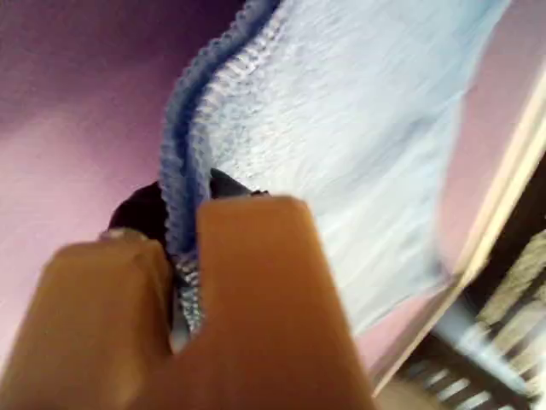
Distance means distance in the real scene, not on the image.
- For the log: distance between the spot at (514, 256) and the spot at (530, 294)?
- 8.2 cm.
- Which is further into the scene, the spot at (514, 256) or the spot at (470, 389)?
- The spot at (470, 389).
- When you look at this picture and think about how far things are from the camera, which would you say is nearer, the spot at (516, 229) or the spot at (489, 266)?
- The spot at (516, 229).
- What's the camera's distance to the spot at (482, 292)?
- 75.8 cm.
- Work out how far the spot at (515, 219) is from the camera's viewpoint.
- 58.1 cm.
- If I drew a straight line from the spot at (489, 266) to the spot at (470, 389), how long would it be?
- 38.9 cm.
